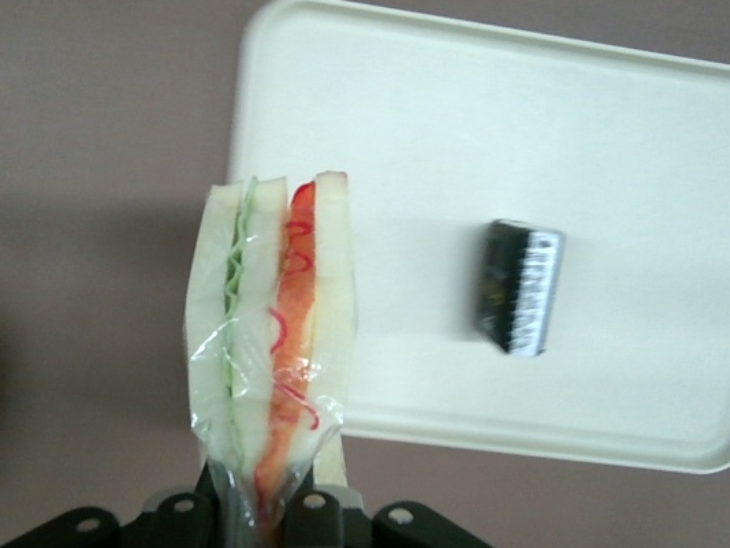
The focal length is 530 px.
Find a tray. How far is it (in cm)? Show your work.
Position in the image: (460, 125)
Edge pixels: (478, 449), (525, 33)
Size in pixels = √((525 − 478)² + (449 − 33)²) = 419 px
Actual size ≈ 27.2 cm
Depth = focal length × actual size / size in pixels = 530 × 27.2 / 419 = 34.4 cm
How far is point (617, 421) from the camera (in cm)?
37.0
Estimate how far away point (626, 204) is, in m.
0.338
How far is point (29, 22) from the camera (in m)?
0.311
